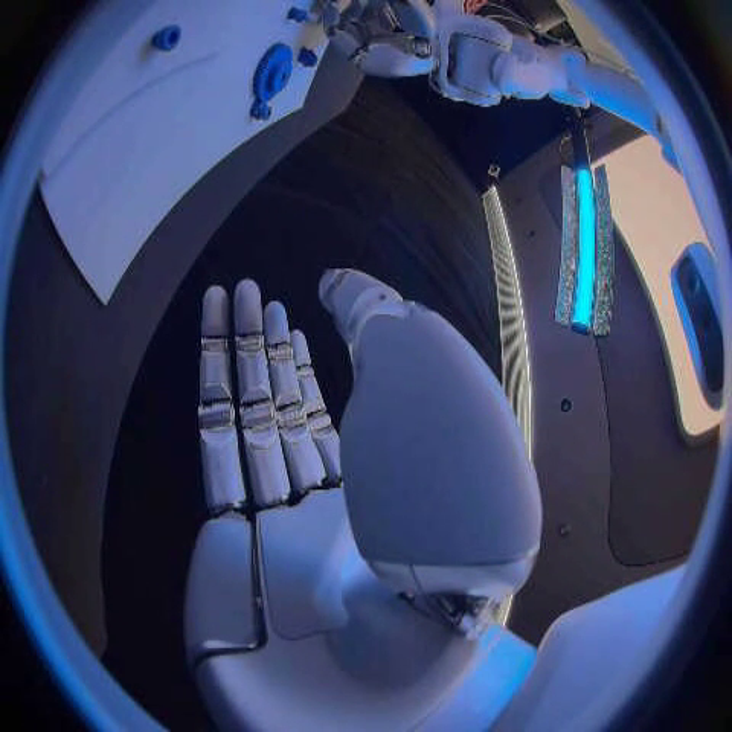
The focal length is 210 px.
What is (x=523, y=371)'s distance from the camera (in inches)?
51.21

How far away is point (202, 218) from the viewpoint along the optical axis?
20.3 centimetres

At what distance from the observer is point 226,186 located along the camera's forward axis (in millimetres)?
217

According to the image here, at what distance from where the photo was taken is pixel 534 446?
112.9 cm
